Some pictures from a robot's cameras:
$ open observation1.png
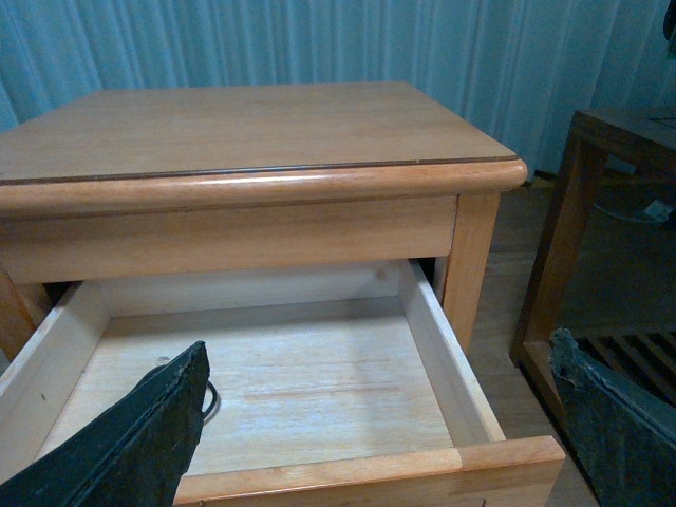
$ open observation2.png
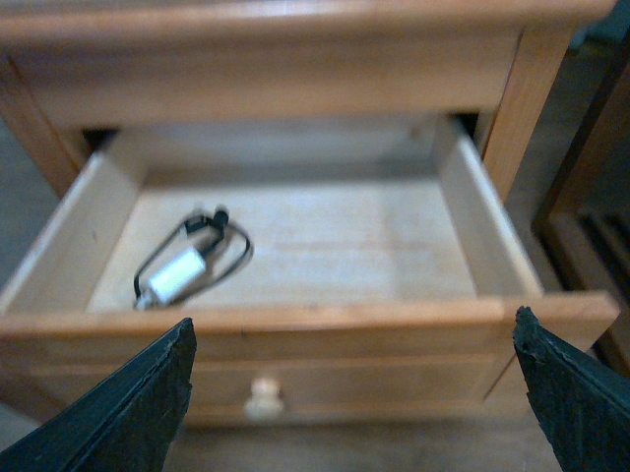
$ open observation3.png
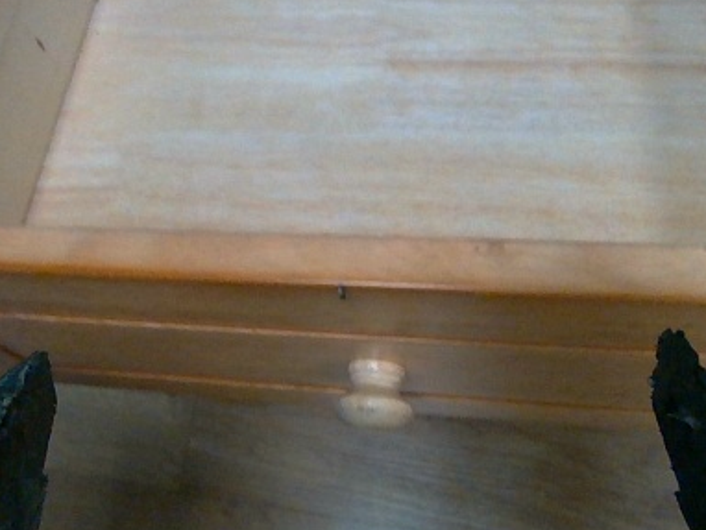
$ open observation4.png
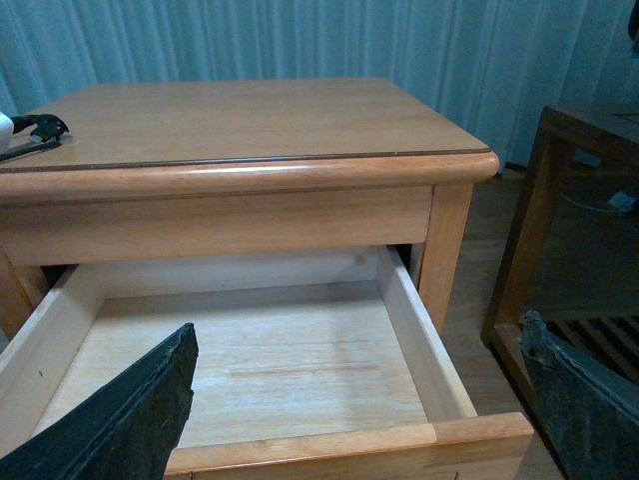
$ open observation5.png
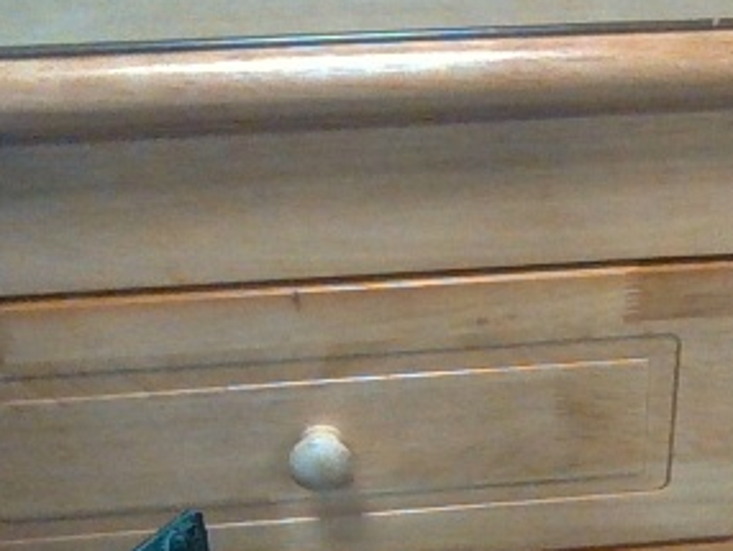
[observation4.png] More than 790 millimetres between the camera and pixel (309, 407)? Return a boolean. false
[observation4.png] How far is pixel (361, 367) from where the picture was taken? 386 millimetres or so.
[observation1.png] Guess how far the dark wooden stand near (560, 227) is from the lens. I'd estimate 688 millimetres.
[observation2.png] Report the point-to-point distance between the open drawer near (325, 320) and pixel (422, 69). They're about 212 millimetres apart.
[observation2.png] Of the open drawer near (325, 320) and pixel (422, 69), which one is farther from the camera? That's pixel (422, 69).
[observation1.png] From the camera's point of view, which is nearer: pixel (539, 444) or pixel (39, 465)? The closer one is pixel (39, 465).
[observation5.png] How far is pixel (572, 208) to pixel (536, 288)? Around 36 millimetres, point to point.
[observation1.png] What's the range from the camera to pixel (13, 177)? Close to 314 millimetres.
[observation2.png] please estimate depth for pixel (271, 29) It's 264 millimetres away.
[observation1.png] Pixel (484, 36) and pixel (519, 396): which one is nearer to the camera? Going with pixel (519, 396).
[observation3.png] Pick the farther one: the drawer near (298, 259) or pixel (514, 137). I think pixel (514, 137).
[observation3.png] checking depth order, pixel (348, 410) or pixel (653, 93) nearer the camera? I'd say pixel (348, 410).
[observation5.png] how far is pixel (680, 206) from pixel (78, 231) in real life Looks like 218 millimetres.
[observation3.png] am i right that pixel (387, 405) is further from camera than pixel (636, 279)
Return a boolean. true
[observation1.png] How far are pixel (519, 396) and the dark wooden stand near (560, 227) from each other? It comes to 328 millimetres.
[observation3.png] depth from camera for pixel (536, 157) Roughly 305 millimetres.
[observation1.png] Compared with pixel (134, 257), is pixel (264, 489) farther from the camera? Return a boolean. false
